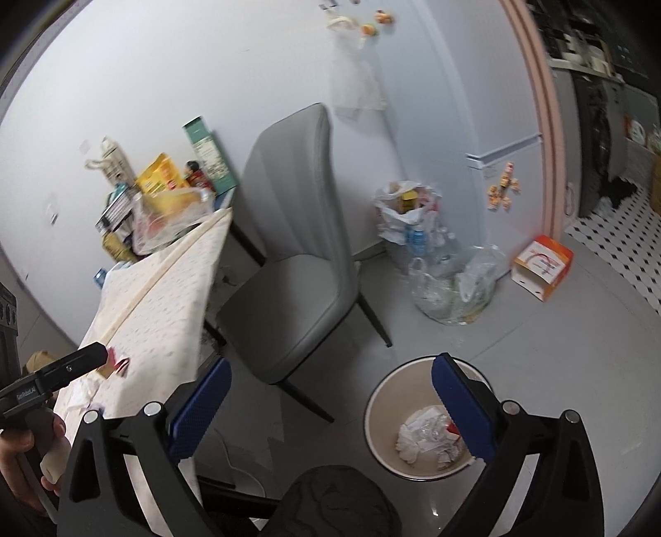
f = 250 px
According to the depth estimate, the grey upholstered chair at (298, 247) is 892 mm from the camera.
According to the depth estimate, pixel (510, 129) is 571 mm from the camera.
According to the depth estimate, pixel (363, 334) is 1091 mm from the camera.
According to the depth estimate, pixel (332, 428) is 831 mm from the camera.
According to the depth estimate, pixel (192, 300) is 331 mm from the camera.
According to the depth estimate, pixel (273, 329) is 676 mm from the camera.
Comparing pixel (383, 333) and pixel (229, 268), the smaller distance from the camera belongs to pixel (383, 333).
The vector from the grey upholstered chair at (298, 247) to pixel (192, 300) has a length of 587 mm.
